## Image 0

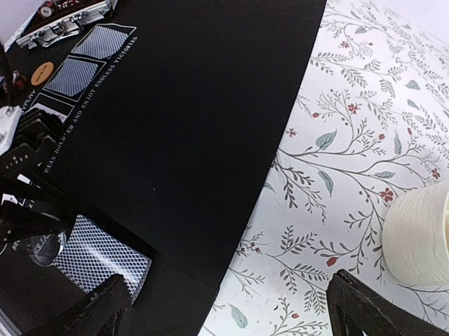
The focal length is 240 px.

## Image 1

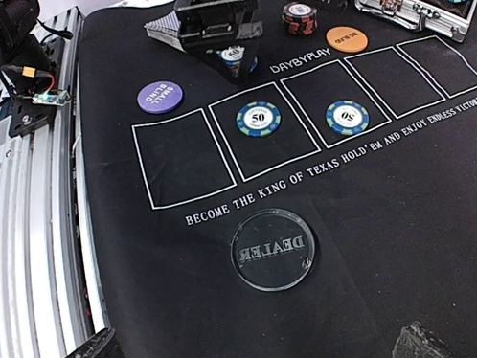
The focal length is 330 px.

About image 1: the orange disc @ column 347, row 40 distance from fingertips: 0.345 metres
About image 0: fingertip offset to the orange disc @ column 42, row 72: left by 0.300 metres; up by 0.104 metres; forward by 0.267 metres
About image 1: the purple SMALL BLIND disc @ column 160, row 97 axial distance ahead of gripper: 0.262 metres
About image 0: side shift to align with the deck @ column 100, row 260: left by 0.115 metres
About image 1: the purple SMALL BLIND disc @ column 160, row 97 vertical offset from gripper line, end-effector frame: up by 0.032 metres
